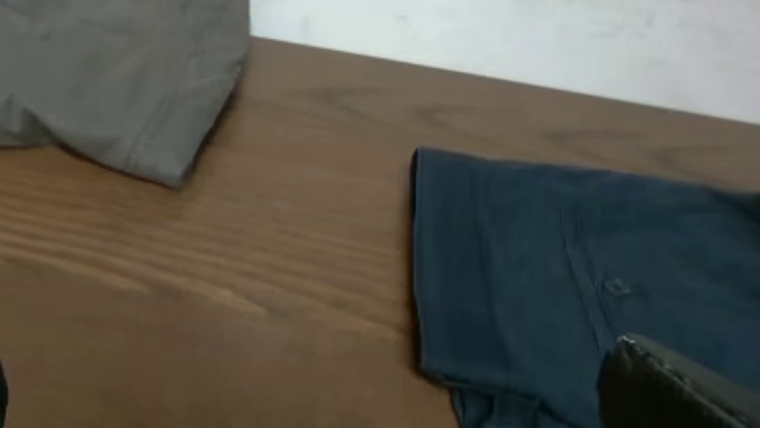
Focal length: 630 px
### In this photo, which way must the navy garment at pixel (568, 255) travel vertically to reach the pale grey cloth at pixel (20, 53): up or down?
up

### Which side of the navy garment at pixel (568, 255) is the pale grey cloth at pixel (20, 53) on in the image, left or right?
left

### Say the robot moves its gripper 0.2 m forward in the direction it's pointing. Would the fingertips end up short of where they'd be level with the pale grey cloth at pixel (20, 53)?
Yes

